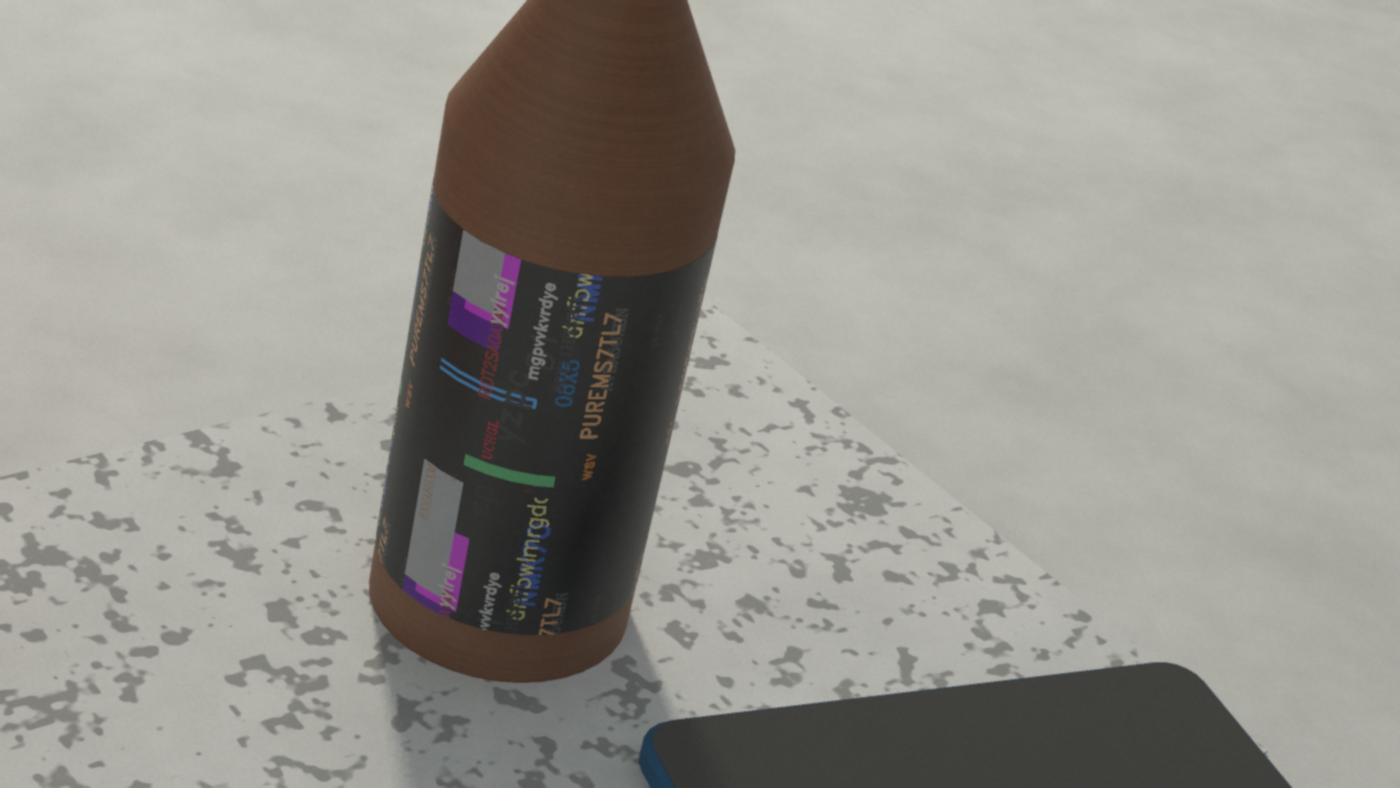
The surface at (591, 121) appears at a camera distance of 21 inches.
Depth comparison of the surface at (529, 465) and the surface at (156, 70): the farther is the surface at (156, 70).
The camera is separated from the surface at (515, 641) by 23 inches.
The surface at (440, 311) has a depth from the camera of 22 inches.
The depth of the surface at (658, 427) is 23 inches.
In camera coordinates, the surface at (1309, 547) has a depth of 29 inches.
